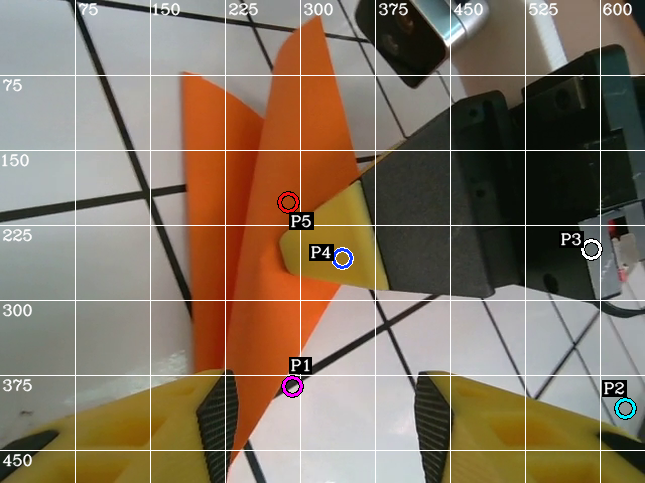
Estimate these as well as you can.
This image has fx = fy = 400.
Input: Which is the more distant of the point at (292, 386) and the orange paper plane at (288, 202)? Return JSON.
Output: {"answer": "point at (292, 386)"}
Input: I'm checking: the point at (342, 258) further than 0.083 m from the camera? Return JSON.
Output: {"answer": true}
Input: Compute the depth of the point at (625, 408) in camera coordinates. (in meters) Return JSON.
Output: {"answer_m": 0.36}
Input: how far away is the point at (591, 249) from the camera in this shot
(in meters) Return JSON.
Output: {"answer_m": 0.11}
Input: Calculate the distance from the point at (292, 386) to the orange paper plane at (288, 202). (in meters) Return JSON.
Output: {"answer_m": 0.08}
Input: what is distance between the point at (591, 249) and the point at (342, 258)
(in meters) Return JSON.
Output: {"answer_m": 0.07}
